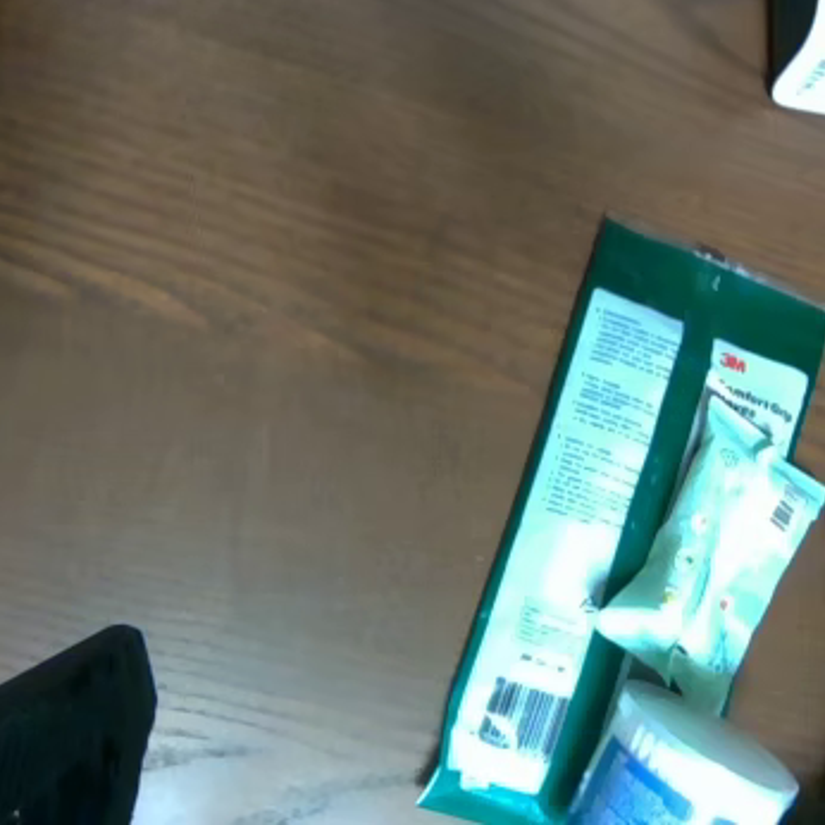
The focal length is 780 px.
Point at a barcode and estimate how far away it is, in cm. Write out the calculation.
Location: (525, 709)
Edge pixels: (488, 707), (558, 731)
Apparent span = √((558 − 488)² + (731 − 707)²) = 74 px
True span ≈ 3.5 cm
Distance = focal length × true span ÷ apparent span = 780 × 3.5 ÷ 74 = 36.9 cm
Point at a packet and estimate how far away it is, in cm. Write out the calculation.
Location: (685, 613)
Edge pixels: (656, 670), (769, 436)
Apparent span = √((769 − 656)² + (670 − 436)²) = 260 px
True span ≈ 12.9 cm
Distance = focal length × true span ÷ apparent span = 780 × 12.9 ÷ 260 = 38.7 cm
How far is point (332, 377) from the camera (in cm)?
37.3
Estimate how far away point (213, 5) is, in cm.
38.6
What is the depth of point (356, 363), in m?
0.377
